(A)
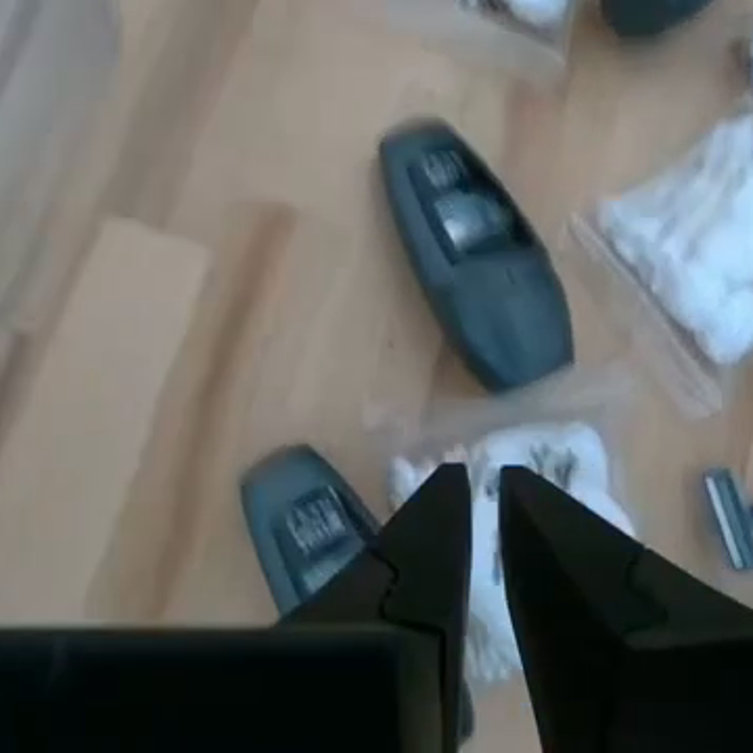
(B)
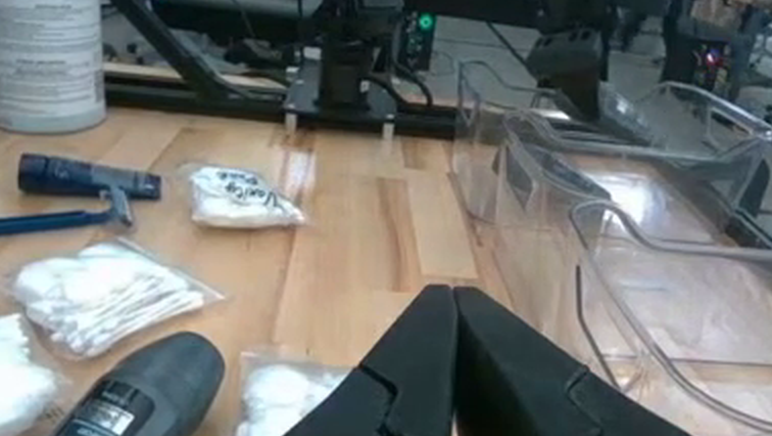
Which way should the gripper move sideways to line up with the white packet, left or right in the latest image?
left
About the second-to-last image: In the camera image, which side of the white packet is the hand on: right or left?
left
